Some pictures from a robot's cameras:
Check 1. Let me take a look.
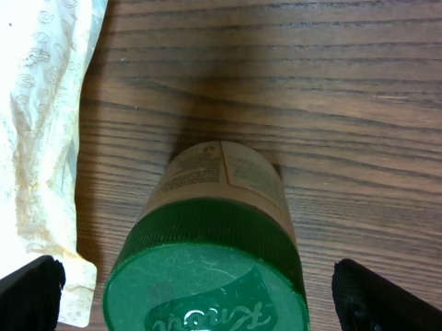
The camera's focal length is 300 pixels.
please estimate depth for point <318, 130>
around 151 millimetres

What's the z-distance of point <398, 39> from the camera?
around 133 millimetres

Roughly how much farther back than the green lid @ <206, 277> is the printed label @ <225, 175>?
around 30 millimetres

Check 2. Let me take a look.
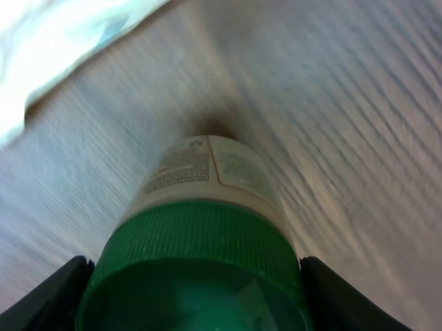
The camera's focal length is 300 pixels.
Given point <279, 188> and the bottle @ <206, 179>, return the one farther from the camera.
point <279, 188>

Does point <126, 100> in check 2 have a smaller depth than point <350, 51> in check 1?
no

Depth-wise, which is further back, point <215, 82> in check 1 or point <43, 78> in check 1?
point <215, 82> in check 1

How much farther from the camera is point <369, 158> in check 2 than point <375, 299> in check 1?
108 millimetres

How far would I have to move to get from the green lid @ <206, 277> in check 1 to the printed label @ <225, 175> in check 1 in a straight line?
around 42 millimetres

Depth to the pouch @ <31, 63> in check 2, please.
around 144 millimetres

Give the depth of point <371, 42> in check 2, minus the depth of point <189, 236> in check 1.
77 millimetres

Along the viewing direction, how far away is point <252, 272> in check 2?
around 73 millimetres

